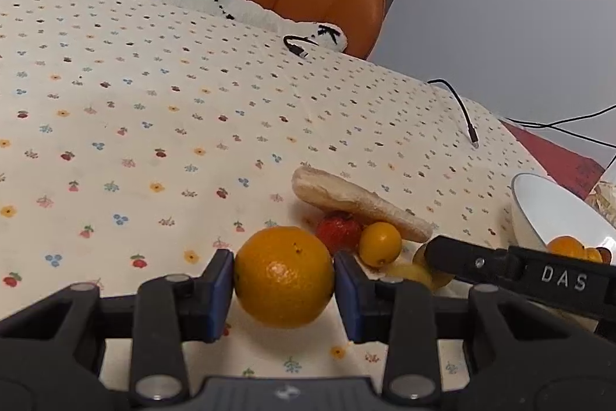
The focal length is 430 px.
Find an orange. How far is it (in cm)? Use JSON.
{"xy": [284, 277], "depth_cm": 13.8}
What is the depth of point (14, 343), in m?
0.062
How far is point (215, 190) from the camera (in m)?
0.241
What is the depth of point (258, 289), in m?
0.139
